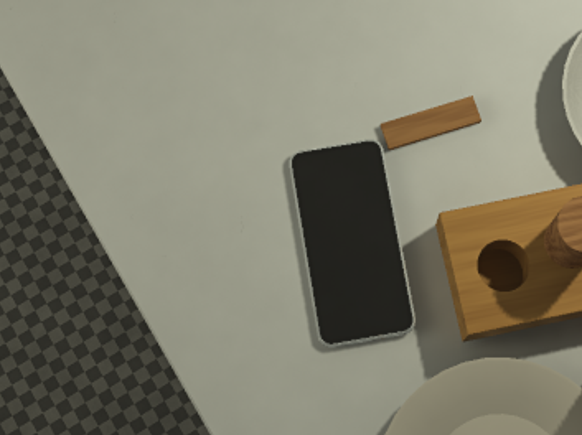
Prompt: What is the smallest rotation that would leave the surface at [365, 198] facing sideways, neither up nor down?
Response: Approx. 90°.

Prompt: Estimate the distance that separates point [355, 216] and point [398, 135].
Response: Approx. 7.5 centimeters.

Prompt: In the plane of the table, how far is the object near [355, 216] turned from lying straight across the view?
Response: Approx. 81°.

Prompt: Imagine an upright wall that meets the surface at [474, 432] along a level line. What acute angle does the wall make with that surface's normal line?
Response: Approx. 0°.

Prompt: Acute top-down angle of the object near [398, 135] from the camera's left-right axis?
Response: Approx. 17°.

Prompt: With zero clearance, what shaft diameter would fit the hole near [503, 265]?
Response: Approx. 4.0 centimeters.

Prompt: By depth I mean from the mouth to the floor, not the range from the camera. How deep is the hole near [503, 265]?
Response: Approx. 3.7 centimeters.

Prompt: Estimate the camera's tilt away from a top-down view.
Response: Approx. 13°.

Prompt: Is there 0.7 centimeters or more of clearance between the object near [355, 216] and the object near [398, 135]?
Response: Nope.

